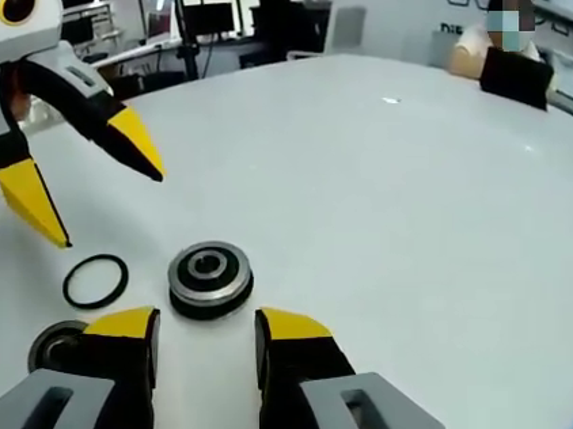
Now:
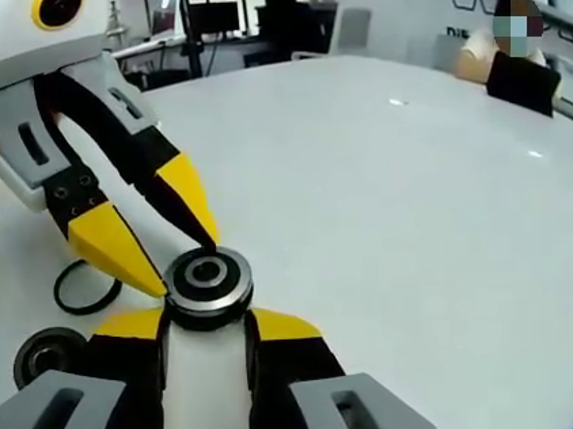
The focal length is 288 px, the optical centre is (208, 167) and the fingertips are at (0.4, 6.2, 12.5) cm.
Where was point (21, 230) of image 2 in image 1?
[27, 233]
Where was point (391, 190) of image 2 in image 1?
[385, 186]
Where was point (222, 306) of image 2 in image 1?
[222, 296]
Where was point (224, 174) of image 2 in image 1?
[222, 173]
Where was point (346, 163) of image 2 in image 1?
[341, 161]
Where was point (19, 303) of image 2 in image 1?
[28, 301]
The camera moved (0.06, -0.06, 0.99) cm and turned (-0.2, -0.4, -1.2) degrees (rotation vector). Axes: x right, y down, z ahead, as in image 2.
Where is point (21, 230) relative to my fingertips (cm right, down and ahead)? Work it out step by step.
In image 1: (27, 233)
Lens distortion: too large to triangulate
Estimated depth ≈ 20.6 cm
Right of the camera ≈ -16.1 cm
Down from the camera ≈ 5.4 cm
Offset = (right, down, depth) - fingertips = (-16.1, 5.4, 20.6) - (0.4, 6.2, 12.5) = (-16.5, -0.8, 8.1) cm
Between the fingers? no
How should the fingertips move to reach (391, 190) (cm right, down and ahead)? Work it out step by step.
In image 1: (385, 186)
Lens distortion: too large to triangulate
Estimated depth ≈ 19.4 cm
Right of the camera ≈ 14.5 cm
Down from the camera ≈ 1.8 cm
Offset = (right, down, depth) - fingertips = (14.5, 1.8, 19.4) - (0.4, 6.2, 12.5) = (14.1, -4.4, 6.9) cm
Between the fingers? no
